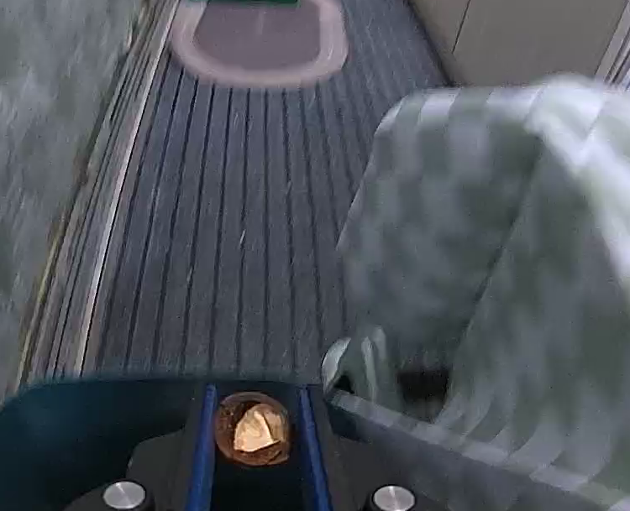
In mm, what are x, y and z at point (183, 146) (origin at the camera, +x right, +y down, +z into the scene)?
(-208, -176, 796)

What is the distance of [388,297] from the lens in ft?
1.11

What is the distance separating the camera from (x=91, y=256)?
1.850 feet

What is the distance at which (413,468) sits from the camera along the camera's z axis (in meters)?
0.25

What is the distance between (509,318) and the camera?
237mm

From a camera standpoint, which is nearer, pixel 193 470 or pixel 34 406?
pixel 193 470

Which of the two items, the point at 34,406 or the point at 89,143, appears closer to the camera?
the point at 34,406

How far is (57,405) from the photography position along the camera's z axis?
0.876 ft

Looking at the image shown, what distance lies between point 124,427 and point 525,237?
0.26 metres

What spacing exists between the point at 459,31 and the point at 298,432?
3.389ft

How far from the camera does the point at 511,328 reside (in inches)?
9.30

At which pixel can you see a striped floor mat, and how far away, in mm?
(228,216), 723 mm

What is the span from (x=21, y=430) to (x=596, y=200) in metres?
0.31

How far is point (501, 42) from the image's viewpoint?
790 millimetres

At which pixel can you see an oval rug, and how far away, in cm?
(261, 40), 102.9 cm

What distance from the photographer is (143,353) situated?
0.58 m

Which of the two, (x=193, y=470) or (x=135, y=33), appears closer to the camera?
(x=193, y=470)

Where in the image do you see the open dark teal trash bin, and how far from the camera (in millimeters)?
(26, 451), 266 millimeters

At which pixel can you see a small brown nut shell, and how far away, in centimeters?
(253, 439), 11.2 centimeters

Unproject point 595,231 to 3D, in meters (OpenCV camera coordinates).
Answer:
(0.097, -0.009, 0.160)

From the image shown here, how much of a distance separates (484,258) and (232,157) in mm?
602
